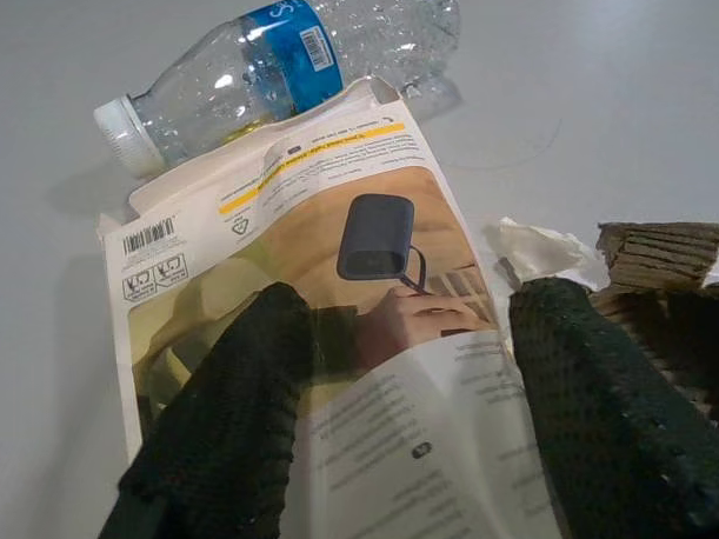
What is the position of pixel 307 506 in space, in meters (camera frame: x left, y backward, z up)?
(0.010, -0.094, -0.046)

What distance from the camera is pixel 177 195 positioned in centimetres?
16.0

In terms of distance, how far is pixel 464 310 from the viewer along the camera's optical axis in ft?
0.35

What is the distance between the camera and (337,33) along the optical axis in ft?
0.61

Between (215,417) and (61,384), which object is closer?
(215,417)

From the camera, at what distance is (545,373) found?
0.09 metres

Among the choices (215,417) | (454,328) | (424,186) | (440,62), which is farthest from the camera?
(440,62)

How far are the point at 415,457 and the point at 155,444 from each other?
4.7 centimetres

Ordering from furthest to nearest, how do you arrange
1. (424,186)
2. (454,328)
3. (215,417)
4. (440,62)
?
(440,62)
(424,186)
(454,328)
(215,417)

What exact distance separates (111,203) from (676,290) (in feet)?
0.71

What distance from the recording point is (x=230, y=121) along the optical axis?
0.18 meters

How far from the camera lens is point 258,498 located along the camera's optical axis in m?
0.07

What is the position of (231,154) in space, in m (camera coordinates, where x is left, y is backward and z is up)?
(0.042, -0.159, 0.038)

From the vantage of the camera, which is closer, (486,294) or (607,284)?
(486,294)

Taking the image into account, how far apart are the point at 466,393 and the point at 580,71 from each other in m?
0.19

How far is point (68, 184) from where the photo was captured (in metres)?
0.22

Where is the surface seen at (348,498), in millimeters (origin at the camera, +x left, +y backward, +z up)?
(2, -92, -44)

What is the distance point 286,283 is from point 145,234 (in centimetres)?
6.3

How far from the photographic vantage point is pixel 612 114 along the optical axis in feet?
0.66

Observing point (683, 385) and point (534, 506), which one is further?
point (683, 385)

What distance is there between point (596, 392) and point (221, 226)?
0.11 m

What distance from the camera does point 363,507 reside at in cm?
9.0
